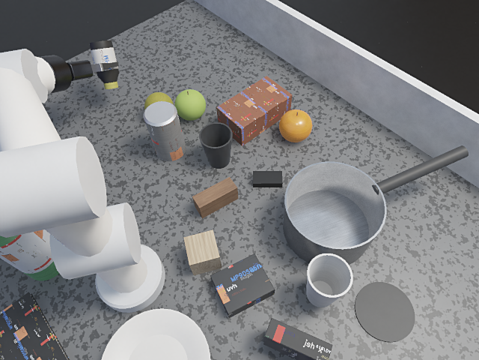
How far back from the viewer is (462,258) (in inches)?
25.84

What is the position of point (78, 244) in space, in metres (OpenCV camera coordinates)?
(-0.191, 0.076, 0.434)

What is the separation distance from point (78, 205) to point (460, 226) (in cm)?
66.8

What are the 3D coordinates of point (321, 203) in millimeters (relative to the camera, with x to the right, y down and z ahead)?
(162, 47, 723)

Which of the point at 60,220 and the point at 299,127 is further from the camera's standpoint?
the point at 299,127

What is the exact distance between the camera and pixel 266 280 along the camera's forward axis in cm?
61.8

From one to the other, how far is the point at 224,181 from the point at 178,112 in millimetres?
223

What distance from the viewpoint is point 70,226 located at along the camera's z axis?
15.60 inches

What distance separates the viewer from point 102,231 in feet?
1.472

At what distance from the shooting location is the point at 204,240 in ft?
2.088

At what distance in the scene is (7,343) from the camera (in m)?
0.595

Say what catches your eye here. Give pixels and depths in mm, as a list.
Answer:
- cup (216, 139): 775 mm

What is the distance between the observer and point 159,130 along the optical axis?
2.320ft

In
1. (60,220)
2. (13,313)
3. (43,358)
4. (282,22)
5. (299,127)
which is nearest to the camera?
(60,220)

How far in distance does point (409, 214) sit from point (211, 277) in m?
0.400

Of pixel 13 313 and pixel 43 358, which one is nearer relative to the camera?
pixel 43 358

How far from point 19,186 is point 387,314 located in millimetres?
565

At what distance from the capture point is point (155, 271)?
62.8 cm
